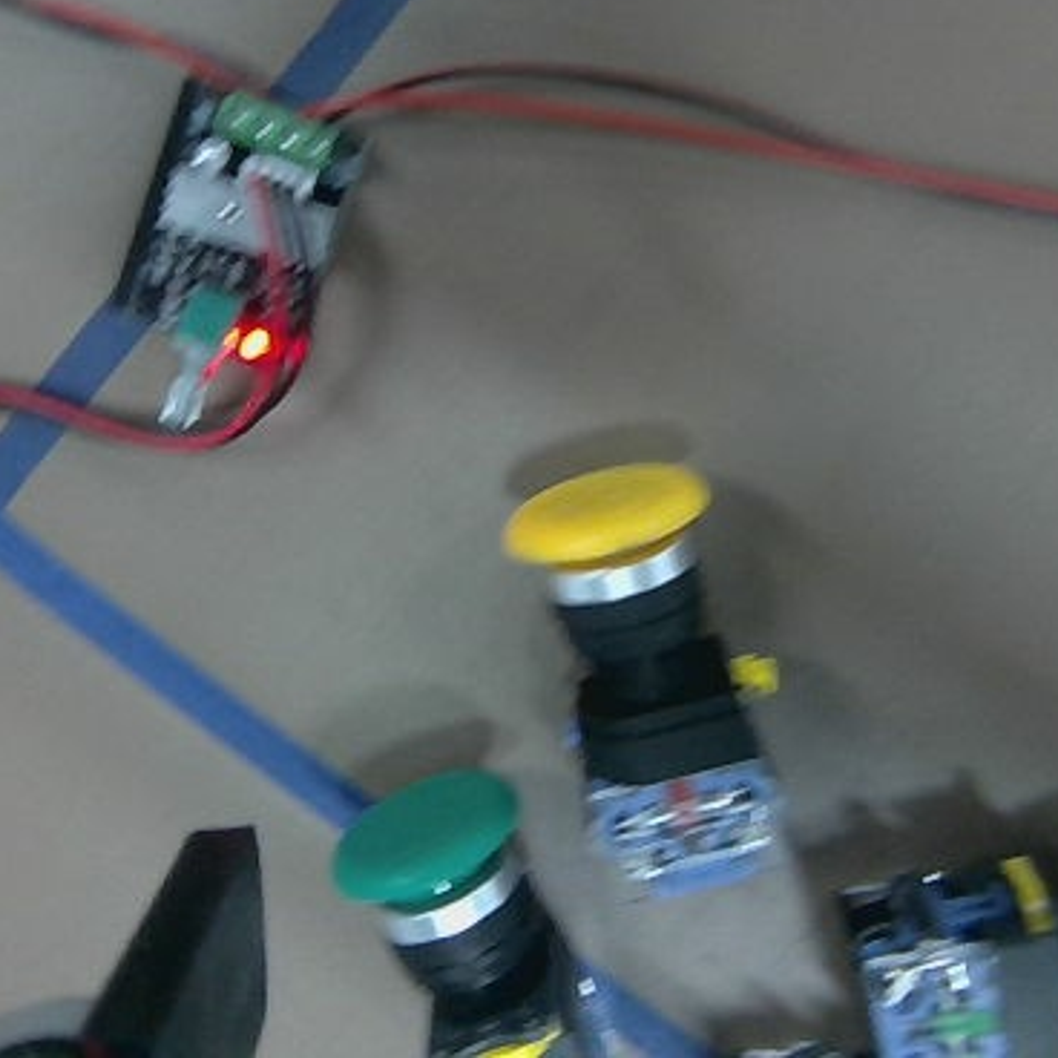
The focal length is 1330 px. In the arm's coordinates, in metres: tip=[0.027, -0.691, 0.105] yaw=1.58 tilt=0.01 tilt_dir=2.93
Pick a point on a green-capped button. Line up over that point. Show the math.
Green-capped button: pixel (421, 849)
Spot straight below the gripper: (625, 647)
Offset right in the picture ≈ -0.038 m
Offset up in the picture ≈ -0.039 m
Picture right, in the arm's axes = (cos(yaw), sin(yaw)) = (cos(1.58), sin(1.58)) = (-0.009, 1.000)
Picture up, in the arm's axes = (-sin(yaw), cos(yaw)) = (-1.000, -0.009)
Move = offset right × picture right + offset up × picture up = -0.038 × (-0.009, 1.000) + (-0.039) × (-1.000, -0.009) = (0.039, -0.038) m
Target = tip + move = (0.027, -0.691) + (0.039, -0.038) = (0.066, -0.729) m
Length of the move = √(0.039² + (-0.038)²) = 0.054 m
Lined up to begin with (within 0.02 m)? 0.054 ≥ 0.02, so no
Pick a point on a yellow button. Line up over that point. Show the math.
Yellow button: pixel (619, 513)
Spot straight below the gripper: (625, 647)
Offset right in the picture ≈ 0.000 m
Offset up in the picture ≈ 0.025 m
Picture right, in the arm's axes = (cos(yaw), sin(yaw)) = (cos(1.58), sin(1.58)) = (-0.009, 1.000)
Picture up, in the arm's axes = (-sin(yaw), cos(yaw)) = (-1.000, -0.009)
Move = offset right × picture right + offset up × picture up = 0.000 × (-0.009, 1.000) + 0.025 × (-1.000, -0.009) = (-0.025, 0.000) m
Target = tip + move = (0.027, -0.691) + (-0.025, 0.000) = (0.002, -0.691) m
Length of the move = √((-0.025)² + 0.000²) = 0.025 m
Lined up to begin with (within 0.02 m)? 0.025 ≥ 0.02, so no
